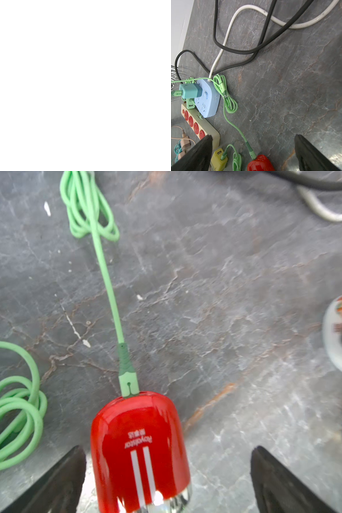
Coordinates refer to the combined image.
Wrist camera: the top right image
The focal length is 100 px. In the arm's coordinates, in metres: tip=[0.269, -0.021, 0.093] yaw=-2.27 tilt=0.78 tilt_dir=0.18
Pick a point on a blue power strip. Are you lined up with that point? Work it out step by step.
Blue power strip: at (207, 102)
Spot straight below the gripper: (284, 117)
Offset right in the picture ≈ -0.208 m
Offset up in the picture ≈ 0.005 m
Picture right, in the arm's axes = (cos(yaw), sin(yaw)) = (cos(-2.27), sin(-2.27)) = (-0.644, -0.765)
Picture up, in the arm's axes = (-sin(yaw), cos(yaw)) = (0.765, -0.644)
Move = offset right × picture right + offset up × picture up = -0.208 × (-0.644, -0.765) + 0.005 × (0.765, -0.644) = (0.138, 0.156) m
New position = tip + move = (0.269, -0.021) + (0.138, 0.156) = (0.407, 0.135) m
Distance to move = √(0.138² + 0.156²) = 0.208 m
Lined up (within 0.02 m)? 0.208 ≥ 0.02, so no
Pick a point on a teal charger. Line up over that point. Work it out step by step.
Teal charger: at (190, 90)
Spot straight below the gripper: (284, 117)
Offset right in the picture ≈ -0.233 m
Offset up in the picture ≈ 0.036 m
Picture right, in the arm's axes = (cos(yaw), sin(yaw)) = (cos(-2.27), sin(-2.27)) = (-0.644, -0.765)
Picture up, in the arm's axes = (-sin(yaw), cos(yaw)) = (0.765, -0.644)
Move = offset right × picture right + offset up × picture up = -0.233 × (-0.644, -0.765) + 0.036 × (0.765, -0.644) = (0.178, 0.155) m
New position = tip + move = (0.269, -0.021) + (0.178, 0.155) = (0.447, 0.134) m
Distance to move = √(0.178² + 0.155²) = 0.236 m
Lined up to begin with (within 0.02 m)? 0.236 ≥ 0.02, so no
